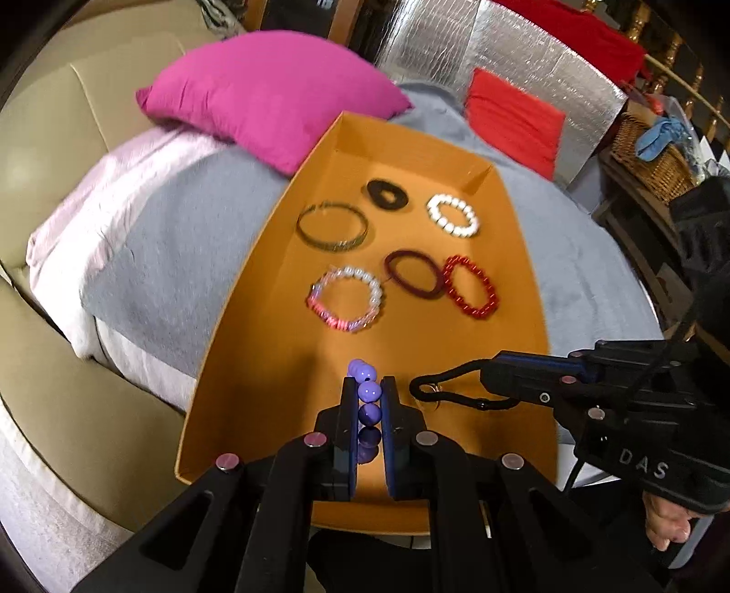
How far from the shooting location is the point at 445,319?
0.218 m

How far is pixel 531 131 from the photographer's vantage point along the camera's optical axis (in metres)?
0.716

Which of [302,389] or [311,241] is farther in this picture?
[311,241]

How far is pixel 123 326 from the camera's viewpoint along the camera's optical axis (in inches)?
6.19

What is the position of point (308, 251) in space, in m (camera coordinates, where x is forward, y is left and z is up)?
(0.220, 0.045, 0.050)

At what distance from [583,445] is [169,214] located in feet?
1.094

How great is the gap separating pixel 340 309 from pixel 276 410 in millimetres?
83

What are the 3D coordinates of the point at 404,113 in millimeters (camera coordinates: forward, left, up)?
(458, -81, 404)

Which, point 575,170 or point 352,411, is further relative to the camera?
point 575,170

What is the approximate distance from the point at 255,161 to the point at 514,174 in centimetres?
58.2

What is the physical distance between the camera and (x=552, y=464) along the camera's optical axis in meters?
0.120

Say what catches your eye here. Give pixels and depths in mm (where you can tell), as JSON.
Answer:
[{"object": "wooden stair banister", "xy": [693, 92]}, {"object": "pink cushion", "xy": [269, 91], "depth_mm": 234}, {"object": "red cushion", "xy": [516, 121], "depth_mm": 712}]

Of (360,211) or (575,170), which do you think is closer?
(360,211)

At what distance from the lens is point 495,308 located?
0.770 ft

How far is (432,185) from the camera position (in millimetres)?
323

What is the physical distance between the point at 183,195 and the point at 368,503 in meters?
0.313

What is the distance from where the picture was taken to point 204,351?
17.2cm

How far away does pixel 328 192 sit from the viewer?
0.864 feet
